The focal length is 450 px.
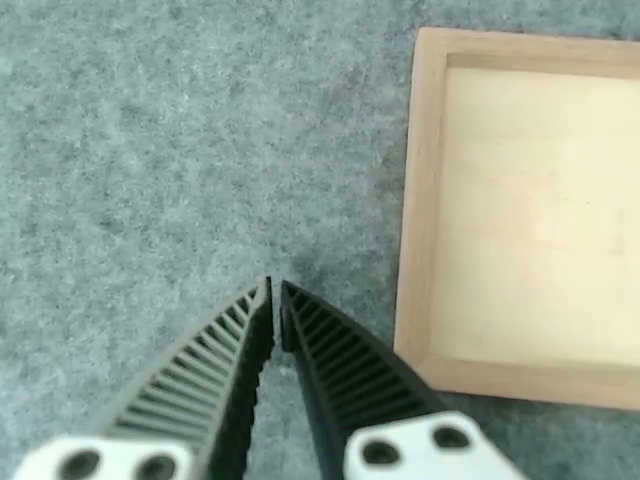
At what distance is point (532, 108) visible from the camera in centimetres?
15.9

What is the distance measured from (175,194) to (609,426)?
16.2 centimetres

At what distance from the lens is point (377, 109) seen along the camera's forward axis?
0.165m

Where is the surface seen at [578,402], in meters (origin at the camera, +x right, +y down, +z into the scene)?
(0.079, 0.050, 0.139)

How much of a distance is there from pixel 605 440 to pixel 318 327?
0.102 m

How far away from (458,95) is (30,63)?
16.4 centimetres

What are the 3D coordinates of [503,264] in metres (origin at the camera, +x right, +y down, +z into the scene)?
(0.062, 0.008, 0.152)

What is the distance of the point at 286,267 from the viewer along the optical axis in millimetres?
156

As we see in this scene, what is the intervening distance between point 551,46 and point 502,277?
8.3cm

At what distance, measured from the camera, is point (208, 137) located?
0.545 feet

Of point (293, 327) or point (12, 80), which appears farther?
point (12, 80)

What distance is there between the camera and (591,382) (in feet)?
0.464

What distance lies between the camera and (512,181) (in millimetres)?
156

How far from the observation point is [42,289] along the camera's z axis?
0.159m

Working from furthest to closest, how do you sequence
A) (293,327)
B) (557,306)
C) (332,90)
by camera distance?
1. (332,90)
2. (557,306)
3. (293,327)

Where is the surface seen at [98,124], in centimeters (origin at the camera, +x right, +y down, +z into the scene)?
(-8.2, -4.3, 16.9)

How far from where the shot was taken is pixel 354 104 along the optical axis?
0.544ft

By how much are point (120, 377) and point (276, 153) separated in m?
0.093

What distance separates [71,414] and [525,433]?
0.482 feet

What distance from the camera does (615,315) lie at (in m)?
0.146

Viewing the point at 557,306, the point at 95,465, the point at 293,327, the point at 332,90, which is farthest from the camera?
the point at 332,90
